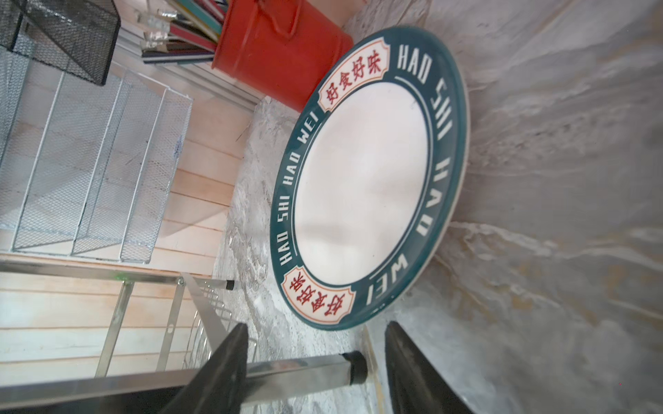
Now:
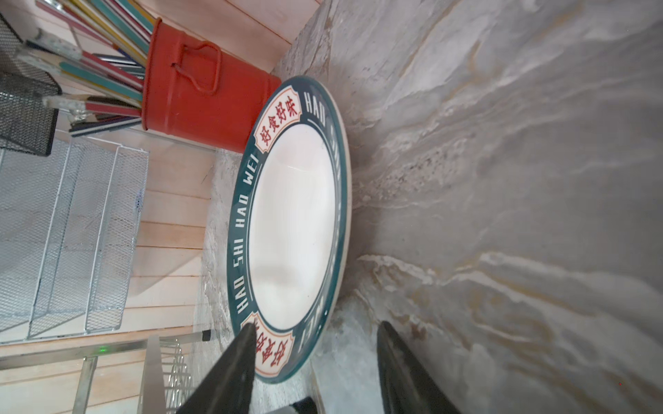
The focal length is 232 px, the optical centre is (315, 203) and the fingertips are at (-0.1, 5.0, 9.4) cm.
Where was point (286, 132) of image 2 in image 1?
[359, 91]
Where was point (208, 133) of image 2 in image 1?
[272, 83]
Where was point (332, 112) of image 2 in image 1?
[449, 63]
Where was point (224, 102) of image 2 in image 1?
[296, 51]
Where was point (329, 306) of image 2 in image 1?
[421, 265]
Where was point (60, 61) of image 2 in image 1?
out of view
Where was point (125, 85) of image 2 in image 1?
[209, 13]
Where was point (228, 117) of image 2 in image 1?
[296, 69]
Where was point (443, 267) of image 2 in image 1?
[569, 240]
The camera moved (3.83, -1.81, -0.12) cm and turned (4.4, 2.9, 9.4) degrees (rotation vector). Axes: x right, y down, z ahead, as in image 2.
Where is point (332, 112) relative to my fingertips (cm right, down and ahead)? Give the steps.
Match in image 1: (449, 63)
Lens distortion: small
With the camera's turn undone = (449, 63) rotated by (-4.4, -2.9, -9.4) degrees = (407, 72)
Shift in x = 407 - 332 = 75 px
Pixels from centre = 407 - 315 = 92 px
Depth = (focal length * move right - pixels from centre * move ahead) / shift = (232 * 3.83 - 92 * (-0.12)) / 75 = (888.56 - (-11.04)) / 75 = 899.6 / 75 = 12.0 cm
Right of the camera: about 0.9 cm
Down from the camera: about -4.4 cm
From the fingertips = (right, down, depth) - fingertips = (0.9, -4.4, 12.0) - (-0.1, 5.0, 9.4) = (1.0, -9.4, 2.6) cm
Would the fingertips close on that exact spot? no
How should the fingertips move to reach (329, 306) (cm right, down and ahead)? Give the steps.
Match in image 1: (421, 265)
Lens distortion: small
With the camera's turn undone = (421, 265) rotated by (-4.4, -2.9, -9.4) degrees = (419, 265)
Shift in x = 419 - 329 = 90 px
Pixels from centre = 419 - 315 = 104 px
Depth = (focal length * move right - pixels from centre * move ahead) / shift = (232 * 3.83 - 104 * (-0.12)) / 90 = (888.56 - (-12.48)) / 90 = 901.04 / 90 = 10.0 cm
Right of the camera: about 0.6 cm
Down from the camera: about 4.2 cm
From the fingertips = (right, down, depth) - fingertips = (0.6, 4.2, 10.0) - (-0.1, 5.0, 9.4) = (0.7, -0.8, 0.6) cm
Would the fingertips close on that exact spot? maybe
